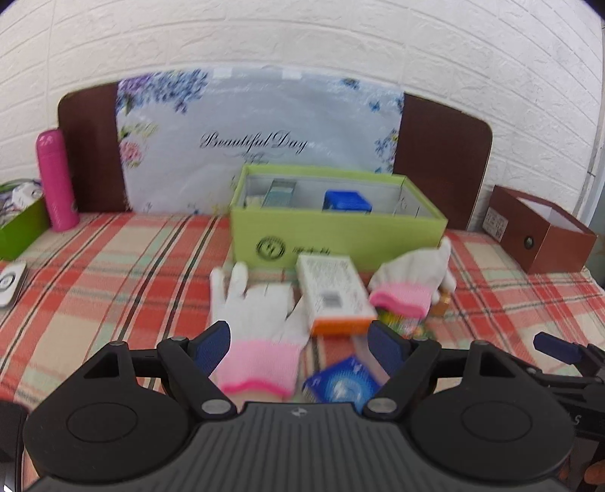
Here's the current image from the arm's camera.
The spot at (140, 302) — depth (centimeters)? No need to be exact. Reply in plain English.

Roughly 29 cm from the viewpoint.

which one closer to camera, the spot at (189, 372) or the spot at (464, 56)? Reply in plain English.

The spot at (189, 372) is closest.

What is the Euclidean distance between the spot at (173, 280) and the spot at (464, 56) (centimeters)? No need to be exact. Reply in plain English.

They're about 60 cm apart.

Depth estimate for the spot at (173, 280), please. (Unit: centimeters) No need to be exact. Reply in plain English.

32 cm, roughly.

